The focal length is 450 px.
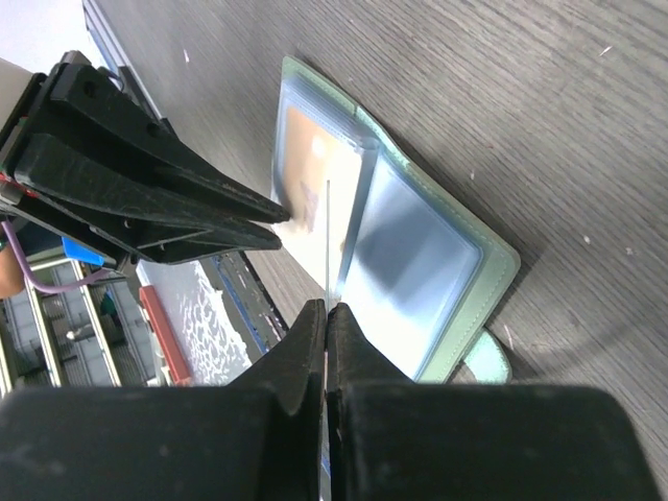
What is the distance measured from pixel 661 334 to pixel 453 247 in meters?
0.067

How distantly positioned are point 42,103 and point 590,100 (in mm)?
210

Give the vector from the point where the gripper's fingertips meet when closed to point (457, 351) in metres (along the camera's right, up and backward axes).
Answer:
(0.053, -0.021, -0.033)

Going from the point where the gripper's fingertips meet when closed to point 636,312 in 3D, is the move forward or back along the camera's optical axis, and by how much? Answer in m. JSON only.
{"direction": "back", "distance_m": 0.024}

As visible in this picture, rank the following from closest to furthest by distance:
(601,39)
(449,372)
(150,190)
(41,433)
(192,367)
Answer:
(41,433)
(601,39)
(449,372)
(150,190)
(192,367)

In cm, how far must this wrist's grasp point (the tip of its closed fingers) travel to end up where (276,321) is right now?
22.5

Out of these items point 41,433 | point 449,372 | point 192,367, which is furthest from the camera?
point 192,367

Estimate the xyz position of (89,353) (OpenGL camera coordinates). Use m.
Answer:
(-2.100, -0.882, -3.842)

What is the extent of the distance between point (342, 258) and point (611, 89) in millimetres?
135

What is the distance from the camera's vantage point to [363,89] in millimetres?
196

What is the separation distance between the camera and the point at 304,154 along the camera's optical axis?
0.218 metres

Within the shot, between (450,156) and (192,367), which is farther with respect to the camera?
(192,367)

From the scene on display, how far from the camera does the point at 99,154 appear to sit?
220 mm

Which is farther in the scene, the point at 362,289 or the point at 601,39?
the point at 362,289

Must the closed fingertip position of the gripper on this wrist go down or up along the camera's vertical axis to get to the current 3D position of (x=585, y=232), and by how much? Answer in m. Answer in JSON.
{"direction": "up", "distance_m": 0.025}

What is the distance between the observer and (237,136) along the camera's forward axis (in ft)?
1.072

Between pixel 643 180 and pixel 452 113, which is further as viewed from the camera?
pixel 452 113

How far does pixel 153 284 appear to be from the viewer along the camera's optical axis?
33.16 inches

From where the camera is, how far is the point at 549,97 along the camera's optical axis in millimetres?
129

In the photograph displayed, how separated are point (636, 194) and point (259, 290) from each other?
30.2cm

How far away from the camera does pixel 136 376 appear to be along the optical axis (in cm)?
383.4

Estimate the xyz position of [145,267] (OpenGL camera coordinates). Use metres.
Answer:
(-0.364, -0.033, -0.871)

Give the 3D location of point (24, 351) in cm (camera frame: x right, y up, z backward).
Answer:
(-255.2, -83.1, -368.2)

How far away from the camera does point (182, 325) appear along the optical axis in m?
0.704

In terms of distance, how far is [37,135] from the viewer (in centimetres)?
19.1

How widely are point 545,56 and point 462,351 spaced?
4.32 inches

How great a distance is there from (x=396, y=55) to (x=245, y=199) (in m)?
0.108
